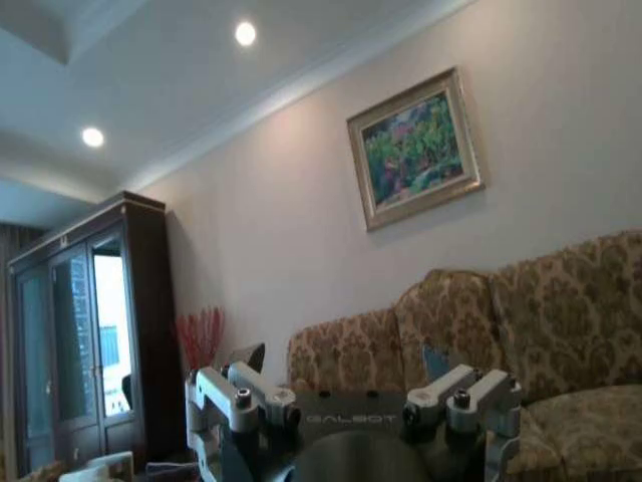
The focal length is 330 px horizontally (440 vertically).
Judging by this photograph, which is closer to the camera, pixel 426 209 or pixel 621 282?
pixel 621 282

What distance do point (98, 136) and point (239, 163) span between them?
118.9 centimetres

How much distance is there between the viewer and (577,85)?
6.304ft

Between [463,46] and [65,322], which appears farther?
[65,322]

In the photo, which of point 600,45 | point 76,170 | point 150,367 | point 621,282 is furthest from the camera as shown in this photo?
point 76,170

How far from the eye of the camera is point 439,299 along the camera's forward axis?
72.98 inches

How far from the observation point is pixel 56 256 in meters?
2.965

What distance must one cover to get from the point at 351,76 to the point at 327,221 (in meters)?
0.841

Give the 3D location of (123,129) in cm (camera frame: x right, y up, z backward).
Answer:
(-168.5, 73.6, -273.0)

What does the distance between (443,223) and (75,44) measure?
2.489 metres

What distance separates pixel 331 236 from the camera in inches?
94.58

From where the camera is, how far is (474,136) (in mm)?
2114

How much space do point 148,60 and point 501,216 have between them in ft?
7.980

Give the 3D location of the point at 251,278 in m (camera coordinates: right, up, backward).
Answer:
(-0.583, -0.197, -2.618)

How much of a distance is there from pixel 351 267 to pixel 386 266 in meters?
0.250

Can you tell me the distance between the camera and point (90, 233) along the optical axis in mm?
2747

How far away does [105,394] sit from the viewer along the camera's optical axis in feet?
8.377

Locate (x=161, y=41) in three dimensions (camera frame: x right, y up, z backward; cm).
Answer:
(-105.9, 99.3, -210.7)

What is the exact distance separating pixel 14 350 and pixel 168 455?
6.232 feet

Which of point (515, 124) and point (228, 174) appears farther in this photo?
point (228, 174)

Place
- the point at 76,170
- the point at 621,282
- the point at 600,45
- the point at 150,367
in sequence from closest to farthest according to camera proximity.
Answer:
1. the point at 621,282
2. the point at 600,45
3. the point at 150,367
4. the point at 76,170

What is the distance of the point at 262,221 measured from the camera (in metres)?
2.630

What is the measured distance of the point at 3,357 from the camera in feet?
9.847
